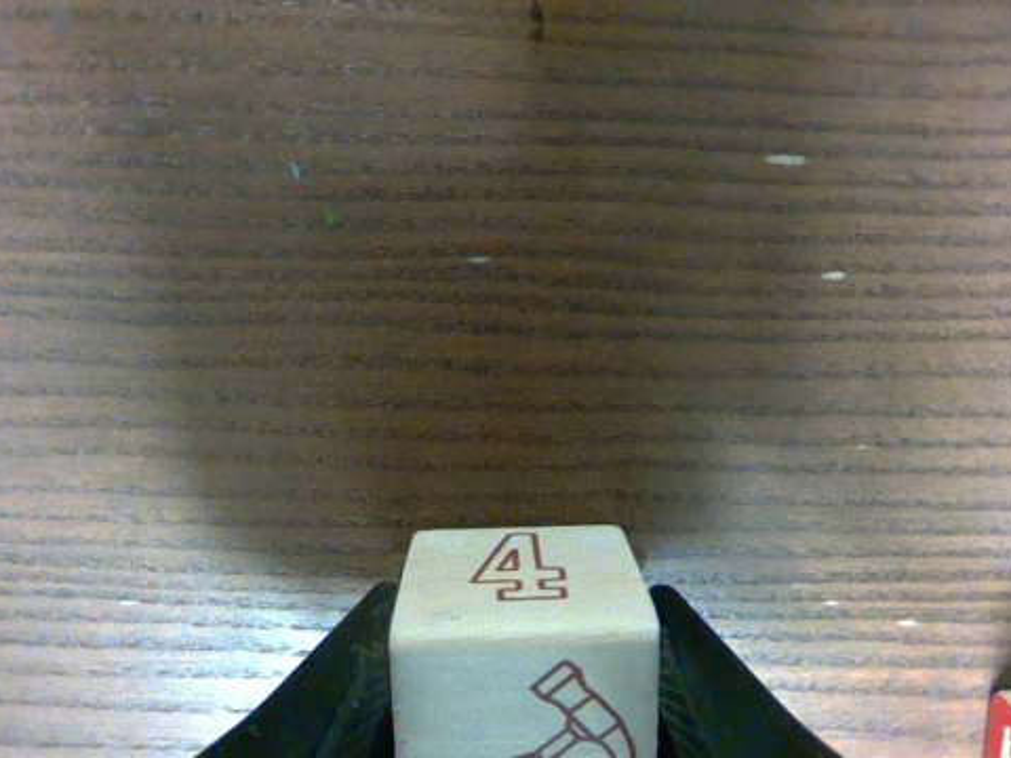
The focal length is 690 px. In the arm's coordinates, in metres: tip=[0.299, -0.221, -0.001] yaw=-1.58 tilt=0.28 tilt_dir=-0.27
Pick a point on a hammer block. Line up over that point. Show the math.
Hammer block: pixel (525, 622)
Going straight down, the gripper lands at: (517, 622)
Gap right in the picture ≈ 0.000 m
Gap up in the picture ≈ 0.011 m
Picture right, in the arm's axes = (cos(yaw), sin(yaw)) = (cos(-1.58), sin(-1.58)) = (-0.009, -1.000)
Picture up, in the arm's axes = (-sin(yaw), cos(yaw)) = (1.000, -0.009)
Move = gap right · picture right + gap up · picture up = 0.000 · (-0.009, -1.000) + 0.011 · (1.000, -0.009) = (0.011, 0.000) m
Goal = tip + move = (0.299, -0.221) + (0.011, 0.000) = (0.310, -0.221) m
Length of the move = √(0.011² + 0.000²) = 0.011 m
Already lined up (within 0.02 m)? 0.011 < 0.02, so yes
